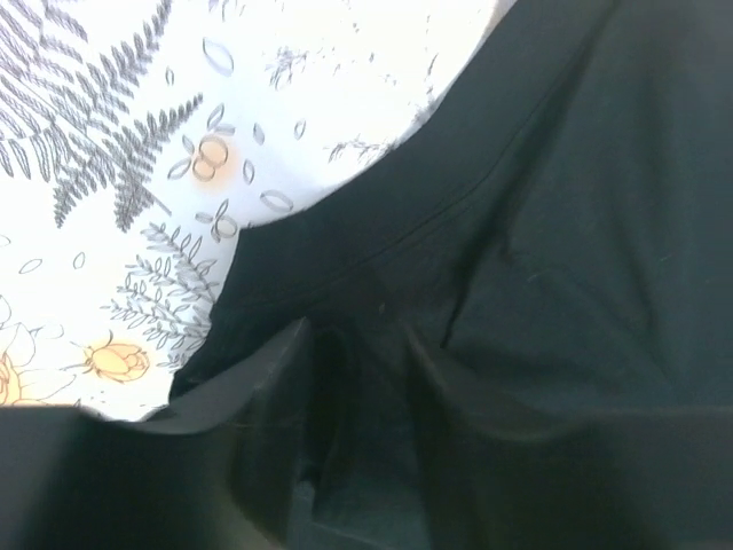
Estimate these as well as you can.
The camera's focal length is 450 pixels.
To get to the black cloth at 545,232, must the fabric at 166,125 move right or left in the picture?

right

Does moving the gripper forward 17 millimetres result in the fingertips passing the fabric at 166,125?

no

As seen in the frame, should the black cloth at 545,232 be carried up or down to reach the fabric at 166,125?

up

Does pushing the gripper 80 millimetres ahead make its fingertips undershoot the black cloth at 545,232?

no

